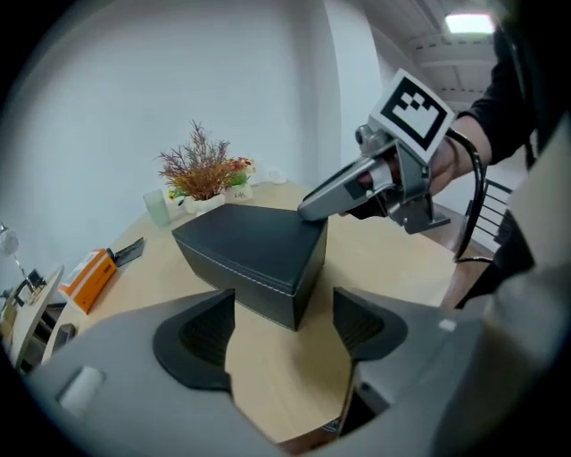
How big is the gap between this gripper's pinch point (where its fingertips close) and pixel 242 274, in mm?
49

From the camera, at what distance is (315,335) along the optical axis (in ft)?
0.42

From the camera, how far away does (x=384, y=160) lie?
101 millimetres

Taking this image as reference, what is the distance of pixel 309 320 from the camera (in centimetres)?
14.5

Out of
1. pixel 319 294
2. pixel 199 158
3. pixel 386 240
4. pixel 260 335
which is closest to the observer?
pixel 260 335

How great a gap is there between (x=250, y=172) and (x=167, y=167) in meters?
0.54

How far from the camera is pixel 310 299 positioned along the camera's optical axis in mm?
172

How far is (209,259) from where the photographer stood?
0.446ft

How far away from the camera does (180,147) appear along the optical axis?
2.044 feet

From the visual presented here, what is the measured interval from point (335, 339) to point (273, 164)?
1.00 metres

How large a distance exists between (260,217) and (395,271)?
247 mm

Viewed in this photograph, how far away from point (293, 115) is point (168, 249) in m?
1.07

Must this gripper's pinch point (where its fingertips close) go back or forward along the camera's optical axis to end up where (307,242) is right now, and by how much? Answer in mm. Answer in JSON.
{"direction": "forward", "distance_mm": 26}

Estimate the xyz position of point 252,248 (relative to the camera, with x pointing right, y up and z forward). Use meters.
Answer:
(-0.035, -0.022, 0.134)

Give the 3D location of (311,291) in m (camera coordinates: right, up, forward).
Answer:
(0.034, -0.086, 0.169)

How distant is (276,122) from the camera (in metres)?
0.79

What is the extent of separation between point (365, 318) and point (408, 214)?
12.3 centimetres

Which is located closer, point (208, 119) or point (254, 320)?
point (254, 320)

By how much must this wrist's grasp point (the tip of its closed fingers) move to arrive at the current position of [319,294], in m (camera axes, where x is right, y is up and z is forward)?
(0.040, -0.044, 0.067)

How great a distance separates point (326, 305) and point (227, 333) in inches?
5.30

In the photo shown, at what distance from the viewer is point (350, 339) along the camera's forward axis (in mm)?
62

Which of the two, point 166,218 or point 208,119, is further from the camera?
point 208,119

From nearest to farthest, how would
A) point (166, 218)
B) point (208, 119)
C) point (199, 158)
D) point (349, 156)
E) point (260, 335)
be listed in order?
point (260, 335) < point (199, 158) < point (166, 218) < point (208, 119) < point (349, 156)

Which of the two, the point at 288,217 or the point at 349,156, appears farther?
the point at 349,156

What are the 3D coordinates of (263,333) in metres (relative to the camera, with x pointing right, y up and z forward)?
(-0.027, -0.126, 0.134)

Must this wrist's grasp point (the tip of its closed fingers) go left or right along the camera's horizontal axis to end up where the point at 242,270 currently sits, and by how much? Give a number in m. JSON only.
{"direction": "left", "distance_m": 0.047}

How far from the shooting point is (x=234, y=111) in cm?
65.4
